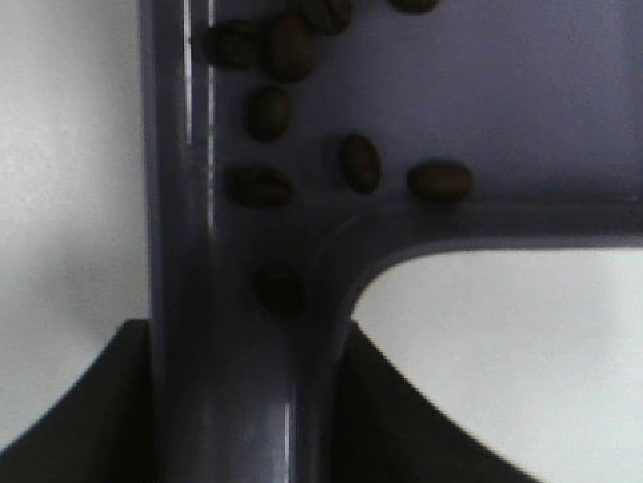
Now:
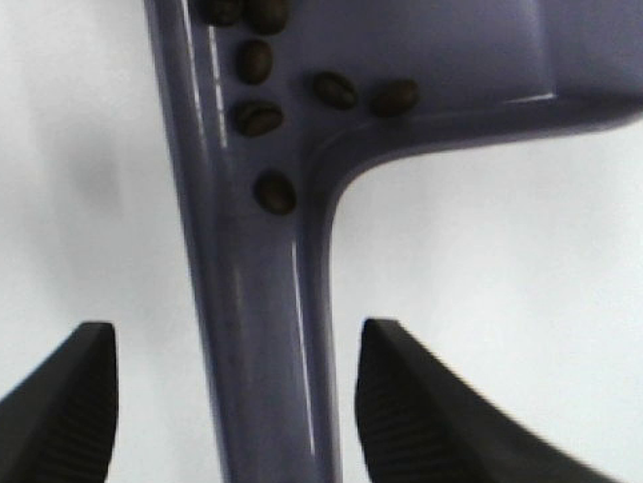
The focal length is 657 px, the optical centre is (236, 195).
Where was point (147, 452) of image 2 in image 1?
out of view
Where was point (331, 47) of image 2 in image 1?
[362, 107]
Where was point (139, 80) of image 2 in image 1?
[119, 125]
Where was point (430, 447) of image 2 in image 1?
on the gripper
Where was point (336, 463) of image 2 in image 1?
out of view
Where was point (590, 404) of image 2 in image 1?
out of view
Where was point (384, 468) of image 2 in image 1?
on the gripper
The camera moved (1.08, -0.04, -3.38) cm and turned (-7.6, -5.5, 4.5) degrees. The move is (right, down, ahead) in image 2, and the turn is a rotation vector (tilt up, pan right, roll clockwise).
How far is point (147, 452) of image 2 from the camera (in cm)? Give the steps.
Match in image 1: out of view, so can't triangulate
Depth ≈ 17.8 cm
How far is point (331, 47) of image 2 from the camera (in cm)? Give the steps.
Match in image 1: (362, 107)
Lens distortion: small
Corrected for the turn = (362, 107) rotated by (7.6, 5.5, -4.5) degrees = (422, 0)
Shift in x = 422 - 331 = 91 px
Pixels from centre = 422 - 236 = 186 px
Depth = (focal length · move right - pixels from centre · move ahead) / shift = (657 · 1.08 - 186 · (-3.38)) / 91 = (709.56 - (-628.68)) / 91 = 1338.24 / 91 = 14.7 cm
